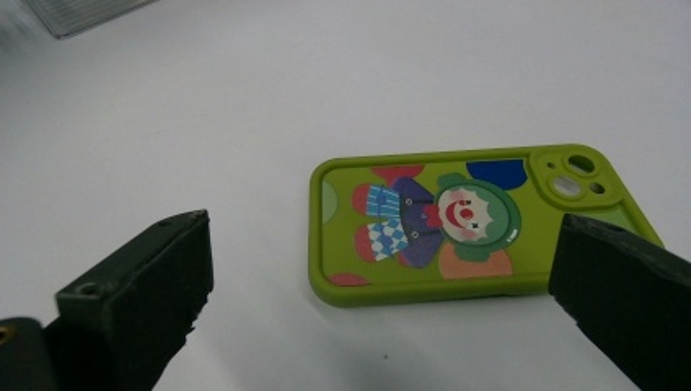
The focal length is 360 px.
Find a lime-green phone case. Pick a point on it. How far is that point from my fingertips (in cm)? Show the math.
Where the fingertips would meet: at (373, 215), depth ~ 11.2 cm
Lime-green phone case: at (435, 224), depth ~ 16.2 cm
Forward = object depth - fingertip depth = 16.2 - 11.2 = 5.0 cm
Right of the fingertips ~ 3.3 cm
Down from the fingertips ~ 0.7 cm
Distance = sqrt(forward**2 + right**2 + down**2) = sqrt(5.0**2 + 3.3**2 + 0.7**2) = 6.0 cm
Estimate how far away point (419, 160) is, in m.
0.183
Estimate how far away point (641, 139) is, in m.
0.198
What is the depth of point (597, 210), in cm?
16.4
